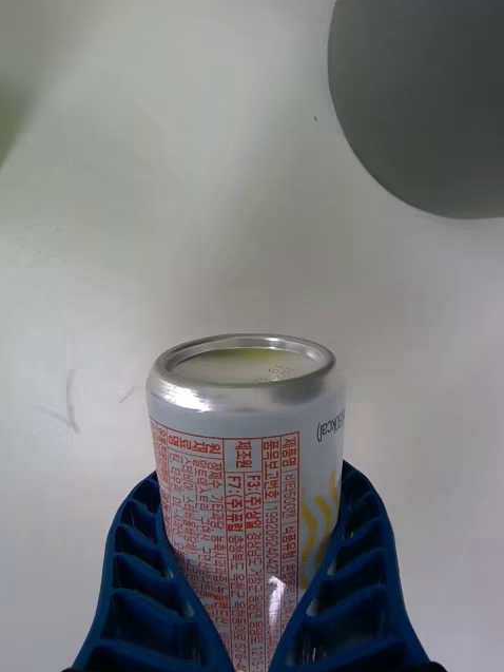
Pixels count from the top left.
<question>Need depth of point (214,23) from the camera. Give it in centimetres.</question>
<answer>19.1 centimeters</answer>
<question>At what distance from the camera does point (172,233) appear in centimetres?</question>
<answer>20.0 centimeters</answer>
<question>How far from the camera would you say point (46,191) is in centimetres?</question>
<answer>19.0 centimeters</answer>
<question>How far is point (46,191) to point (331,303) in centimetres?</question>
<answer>14.8 centimeters</answer>
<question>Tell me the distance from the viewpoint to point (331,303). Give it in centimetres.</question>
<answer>21.6 centimeters</answer>
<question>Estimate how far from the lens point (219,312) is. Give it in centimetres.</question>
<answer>20.8 centimeters</answer>
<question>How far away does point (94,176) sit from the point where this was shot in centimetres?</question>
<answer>19.2 centimeters</answer>
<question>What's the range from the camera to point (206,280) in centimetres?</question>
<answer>20.5 centimeters</answer>
